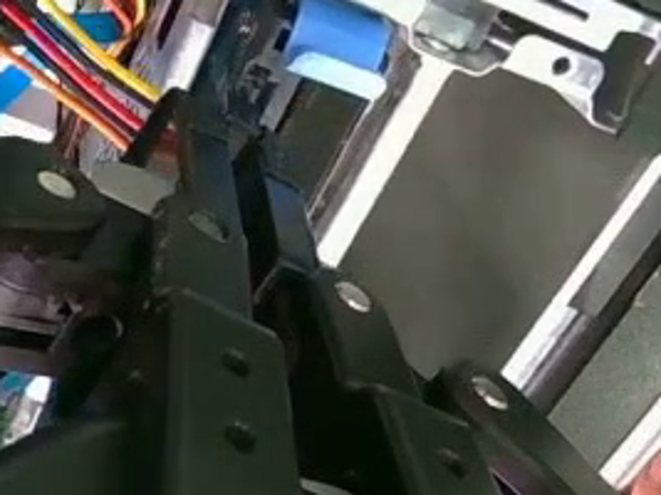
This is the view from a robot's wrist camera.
Estimate depth: the spot at (436, 60).
[A] 121mm
[B] 86mm
[C] 171mm
[D] 242mm
-> [C] 171mm
How much distance separates the camera from the spot at (211, 288)?
[A] 234mm
[B] 158mm
[C] 71mm
[D] 106mm
-> [D] 106mm
Who's farther from the camera here, the spot at (563, 134) or the spot at (30, 271)?
[A] the spot at (563, 134)
[B] the spot at (30, 271)
-> [A] the spot at (563, 134)
Does the camera see the spot at (293, 45) at a greater distance than the spot at (157, 394)?
[A] Yes
[B] No
-> [A] Yes
How far is the spot at (305, 58) from where the picture was taken?
[A] 285mm
[B] 161mm
-> [B] 161mm
how far away is the spot at (30, 271) from the spot at (305, 58)
[A] 73mm
[B] 36mm
[C] 52mm
-> [A] 73mm
